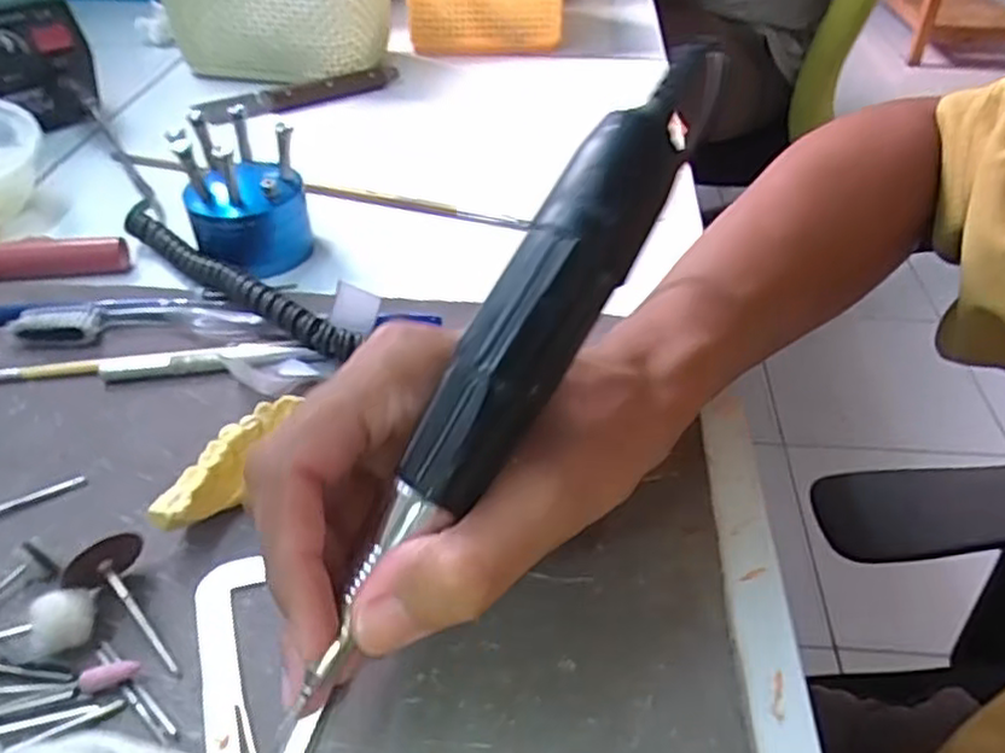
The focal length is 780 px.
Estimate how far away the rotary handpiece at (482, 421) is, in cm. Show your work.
Opposite edges: (705, 45), (295, 715)
Physical size ≈ 18.9 cm
Size in the image = √((705 - 295)² + (715 - 45)²) = 785 px
Distance from the camera = focal length × physical size / size in the image = 780 × 18.9 / 785 = 18.8 cm
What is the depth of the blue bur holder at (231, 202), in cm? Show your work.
Opposite edges: (229, 107), (263, 279)
Physical size ≈ 8.8 cm
Size in the image = √((263 - 229)² + (279 - 107)²) = 175 px
Distance from the camera = focal length × physical size / size in the image = 780 × 8.8 / 175 = 39.2 cm
